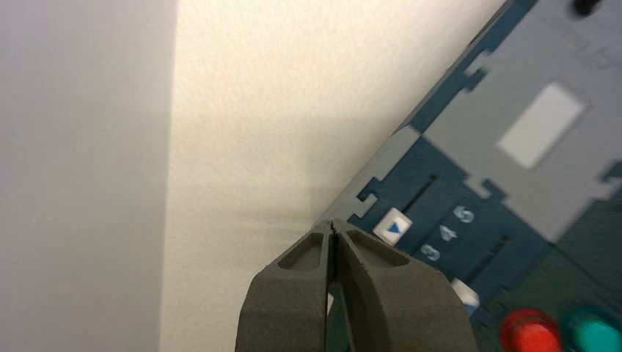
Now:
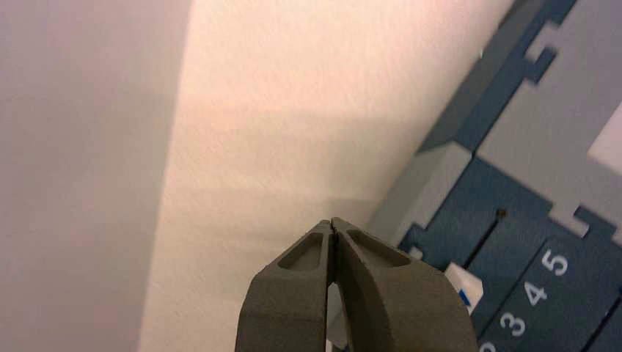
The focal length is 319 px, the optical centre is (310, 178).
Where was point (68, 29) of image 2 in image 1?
[79, 58]
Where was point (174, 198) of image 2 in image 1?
[178, 195]
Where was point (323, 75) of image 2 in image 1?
[297, 84]
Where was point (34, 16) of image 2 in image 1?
[50, 49]
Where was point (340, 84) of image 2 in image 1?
[312, 90]
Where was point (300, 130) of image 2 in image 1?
[280, 131]
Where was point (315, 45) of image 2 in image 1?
[288, 59]
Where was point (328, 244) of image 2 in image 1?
on the gripper
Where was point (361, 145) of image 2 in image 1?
[332, 140]
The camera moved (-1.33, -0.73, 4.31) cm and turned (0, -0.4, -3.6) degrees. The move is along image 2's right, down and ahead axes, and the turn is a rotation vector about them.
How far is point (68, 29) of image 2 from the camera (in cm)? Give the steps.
Same point in image 1: (79, 58)
Lens distortion: small
Corrected for the turn = (79, 58) rotated by (0, 0.4, 3.6) degrees = (90, 44)
Parallax in x = 90 - 68 = 22 px
Pixels from centre = 90 - 310 = -220 px
Depth = (focal length · move right - pixels from centre · move ahead) / parallax = (319 · (-1.33) - (-220) · 4.31) / 22 = (-424.27 - (-948.2)) / 22 = 523.93 / 22 = 23.8 cm
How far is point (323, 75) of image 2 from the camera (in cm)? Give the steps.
Same point in image 1: (297, 84)
Lens distortion: small
Corrected for the turn = (297, 84) rotated by (0, 0.4, 3.6) degrees = (305, 83)
Parallax in x = 305 - 323 = -18 px
Pixels from centre = 305 - 310 = -5 px
Depth = (focal length · move right - pixels from centre · move ahead) / parallax = (319 · (-1.33) - (-5) · 4.31) / (-18) = (-424.27 - (-21.55)) / (-18) = -402.72 / (-18) = 22.4 cm
